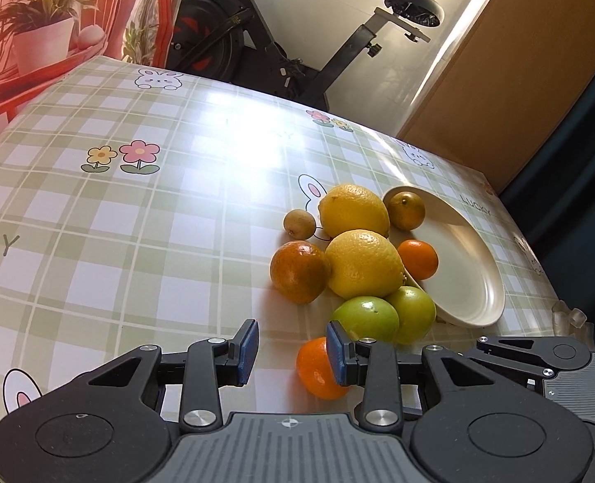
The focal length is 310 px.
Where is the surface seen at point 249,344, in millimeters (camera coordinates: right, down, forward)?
(-19, 40, 116)

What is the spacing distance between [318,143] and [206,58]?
3.008 ft

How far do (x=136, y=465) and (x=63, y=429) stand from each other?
0.02m

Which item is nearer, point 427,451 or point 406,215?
point 427,451

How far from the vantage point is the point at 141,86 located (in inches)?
13.47

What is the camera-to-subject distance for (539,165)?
1.869ft

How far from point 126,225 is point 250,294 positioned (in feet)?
0.36

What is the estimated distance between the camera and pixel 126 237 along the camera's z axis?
0.664ft

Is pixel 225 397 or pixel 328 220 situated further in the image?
pixel 328 220

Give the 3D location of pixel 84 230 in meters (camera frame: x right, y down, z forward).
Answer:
(-0.157, -0.010, 0.190)

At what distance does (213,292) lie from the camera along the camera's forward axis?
0.675ft

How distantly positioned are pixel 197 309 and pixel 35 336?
0.372ft

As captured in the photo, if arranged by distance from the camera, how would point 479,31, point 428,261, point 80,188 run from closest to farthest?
point 80,188 < point 428,261 < point 479,31

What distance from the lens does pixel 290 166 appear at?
337mm

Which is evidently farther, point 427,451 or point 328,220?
point 328,220

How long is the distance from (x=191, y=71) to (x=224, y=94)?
0.86 m

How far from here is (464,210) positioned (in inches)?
18.13

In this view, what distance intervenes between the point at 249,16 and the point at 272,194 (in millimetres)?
954

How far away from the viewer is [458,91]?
0.58m

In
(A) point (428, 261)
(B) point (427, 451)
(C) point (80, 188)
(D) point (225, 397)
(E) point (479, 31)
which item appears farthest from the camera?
(E) point (479, 31)

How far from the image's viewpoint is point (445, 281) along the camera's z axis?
1.018 feet

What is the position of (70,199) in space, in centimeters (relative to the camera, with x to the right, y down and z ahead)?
(-18.3, -3.6, 19.9)

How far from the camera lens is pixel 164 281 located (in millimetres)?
195
